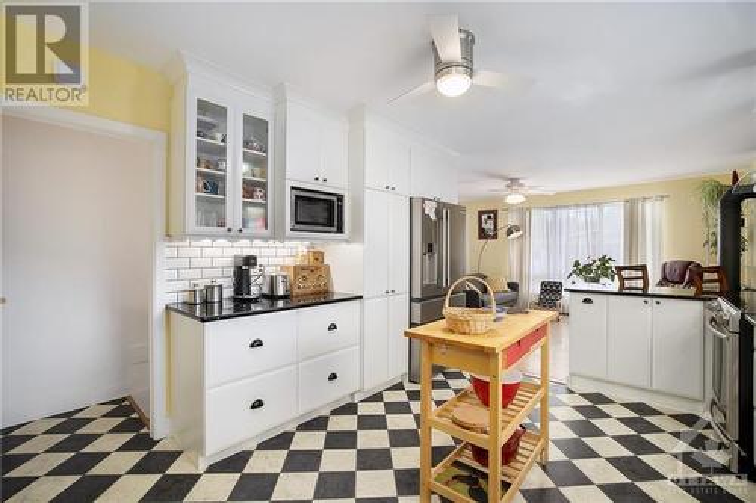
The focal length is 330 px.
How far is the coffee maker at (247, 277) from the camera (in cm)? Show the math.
Edges: (247, 254), (247, 299)
Physical size ≈ 34.7 cm
Size in the image = 299 - 254 = 45 px
Distance from the camera = focal length × physical size / size in the image = 330 × 34.7 / 45 = 254.5 cm
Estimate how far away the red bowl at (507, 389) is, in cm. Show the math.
Edges: (470, 380), (521, 380)
Physical size ≈ 26.8 cm
Size in the image = 521 - 470 = 51 px
Distance from the camera = focal length × physical size / size in the image = 330 × 26.8 / 51 = 173.4 cm
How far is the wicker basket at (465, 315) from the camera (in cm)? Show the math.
Edges: (469, 275), (469, 335)
Physical size ≈ 28.1 cm
Size in the image = 335 - 275 = 60 px
Distance from the camera = focal length × physical size / size in the image = 330 × 28.1 / 60 = 154.6 cm
